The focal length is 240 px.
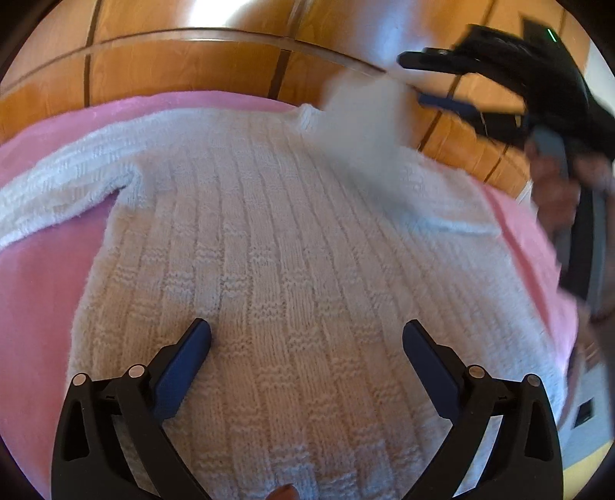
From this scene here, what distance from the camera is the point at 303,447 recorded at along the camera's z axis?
0.085 metres

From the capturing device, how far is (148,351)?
94 millimetres

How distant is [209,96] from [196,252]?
1.126ft

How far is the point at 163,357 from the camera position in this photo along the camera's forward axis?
0.235ft

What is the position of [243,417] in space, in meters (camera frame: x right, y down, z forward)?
(-0.030, 0.075, 0.090)

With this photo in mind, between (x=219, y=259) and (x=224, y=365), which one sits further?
(x=219, y=259)

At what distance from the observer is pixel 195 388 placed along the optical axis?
9.2 cm

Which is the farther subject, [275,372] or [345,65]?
[345,65]

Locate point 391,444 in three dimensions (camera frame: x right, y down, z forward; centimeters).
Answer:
(4.7, 10.4, 9.3)

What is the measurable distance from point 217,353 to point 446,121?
704 mm

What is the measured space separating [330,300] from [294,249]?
1.76 inches

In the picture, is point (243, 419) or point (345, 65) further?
point (345, 65)

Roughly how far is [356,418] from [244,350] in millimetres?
71

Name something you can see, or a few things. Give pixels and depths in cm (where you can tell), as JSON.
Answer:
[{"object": "white ribbed knit sweater", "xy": [292, 246], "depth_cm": 16.8}, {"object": "blurred sleeve", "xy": [365, 123]}, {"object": "pink blanket", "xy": [35, 292]}]

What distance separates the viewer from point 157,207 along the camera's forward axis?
15.0 cm

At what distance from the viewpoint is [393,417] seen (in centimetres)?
10.5

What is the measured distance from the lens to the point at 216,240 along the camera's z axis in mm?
155

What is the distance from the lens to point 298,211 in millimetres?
191
